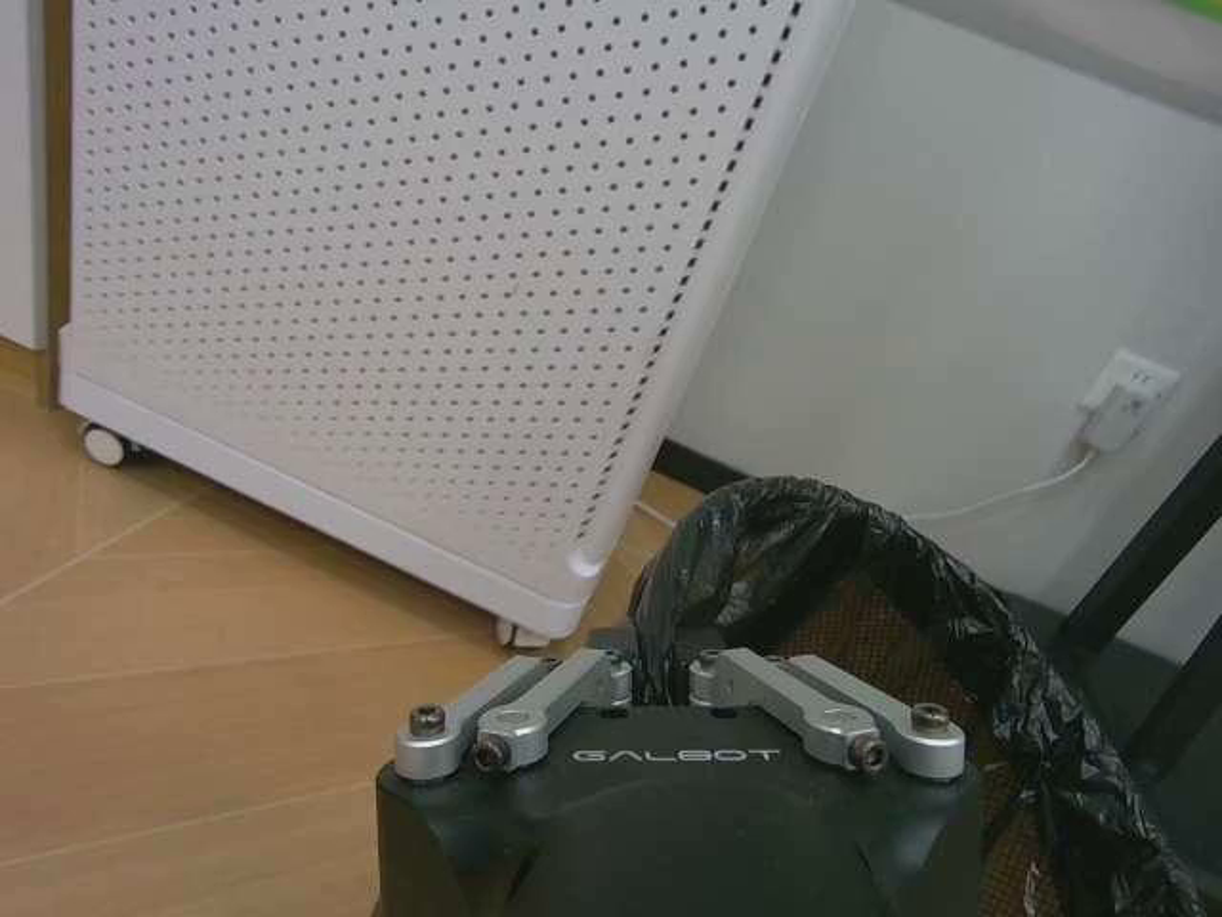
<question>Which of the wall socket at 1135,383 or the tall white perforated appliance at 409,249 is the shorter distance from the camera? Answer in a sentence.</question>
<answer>Of the tall white perforated appliance at 409,249 and the wall socket at 1135,383, the one nearer the lens is the tall white perforated appliance.</answer>
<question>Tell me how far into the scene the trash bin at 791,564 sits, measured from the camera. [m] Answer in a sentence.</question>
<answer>Seen from the camera, the trash bin at 791,564 lies at a depth of 0.293 m.</answer>
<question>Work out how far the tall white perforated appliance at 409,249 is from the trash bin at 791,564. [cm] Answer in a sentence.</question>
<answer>Going straight from the tall white perforated appliance at 409,249 to the trash bin at 791,564 covers 41.6 cm.</answer>
